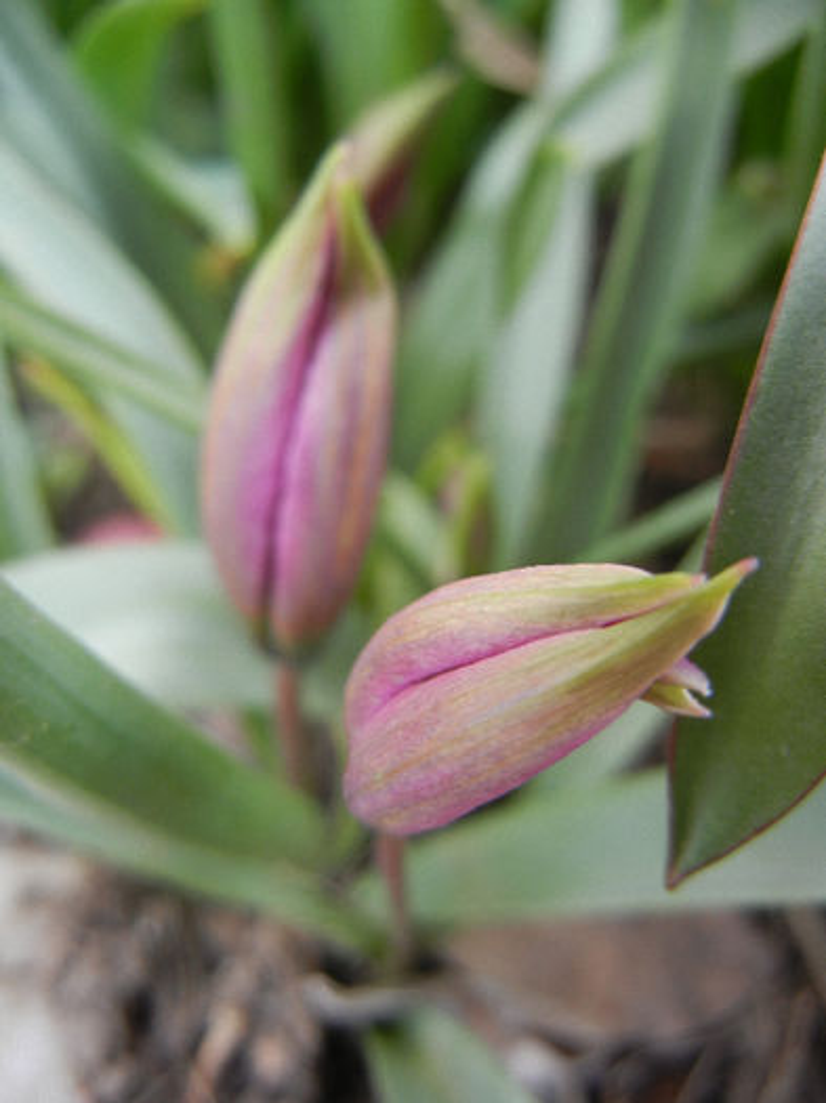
estimated depth of the tulip bud at x=303, y=417	0.124m
the green leaf at x=537, y=358 camera range	0.166m
width (the tulip bud at x=303, y=417)	0.014m
